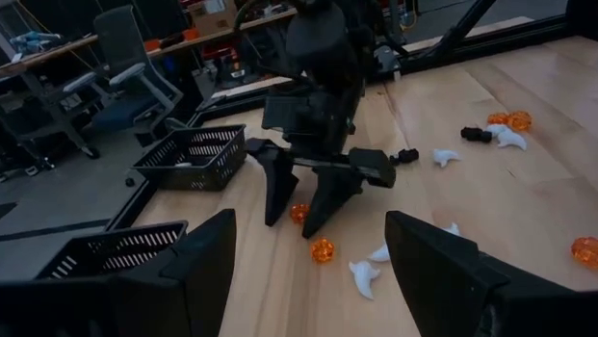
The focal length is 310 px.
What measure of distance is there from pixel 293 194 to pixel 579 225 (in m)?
0.275

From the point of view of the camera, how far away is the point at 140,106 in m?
2.181

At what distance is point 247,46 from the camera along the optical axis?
267.2 cm

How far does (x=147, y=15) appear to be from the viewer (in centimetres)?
332.6

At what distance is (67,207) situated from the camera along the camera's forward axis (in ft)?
7.950

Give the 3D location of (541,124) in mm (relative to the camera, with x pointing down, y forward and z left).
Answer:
(-52, 369, -289)

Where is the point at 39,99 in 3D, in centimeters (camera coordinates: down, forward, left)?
(-66.9, 299.1, 252.5)

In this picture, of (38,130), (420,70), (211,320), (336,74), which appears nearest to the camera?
(211,320)

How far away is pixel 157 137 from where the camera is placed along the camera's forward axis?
246.6 cm

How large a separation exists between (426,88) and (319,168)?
322 mm

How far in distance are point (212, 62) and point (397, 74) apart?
2.907 m

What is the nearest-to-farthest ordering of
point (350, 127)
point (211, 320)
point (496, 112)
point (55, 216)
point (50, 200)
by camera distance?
point (211, 320) < point (350, 127) < point (496, 112) < point (55, 216) < point (50, 200)

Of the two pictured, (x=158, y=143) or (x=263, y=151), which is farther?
(x=158, y=143)

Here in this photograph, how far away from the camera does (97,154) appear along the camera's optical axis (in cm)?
317.6

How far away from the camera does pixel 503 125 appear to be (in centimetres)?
37.3

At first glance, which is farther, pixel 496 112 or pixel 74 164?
pixel 74 164

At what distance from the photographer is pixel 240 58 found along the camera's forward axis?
2.570 meters

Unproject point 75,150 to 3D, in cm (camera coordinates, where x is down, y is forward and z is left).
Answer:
(-20.2, 349.0, 253.2)

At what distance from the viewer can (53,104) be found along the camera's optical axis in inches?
117.79

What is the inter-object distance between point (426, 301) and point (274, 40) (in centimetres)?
306.9

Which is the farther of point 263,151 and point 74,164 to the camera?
point 74,164

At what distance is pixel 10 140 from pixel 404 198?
417.8cm

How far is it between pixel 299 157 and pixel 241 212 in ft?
0.349
